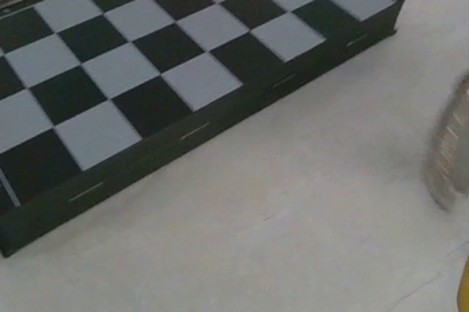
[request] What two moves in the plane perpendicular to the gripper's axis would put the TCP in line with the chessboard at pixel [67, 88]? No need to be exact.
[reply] Left 9 centimetres; down 8 centimetres.
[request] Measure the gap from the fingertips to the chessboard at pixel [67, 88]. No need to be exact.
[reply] 27 centimetres.
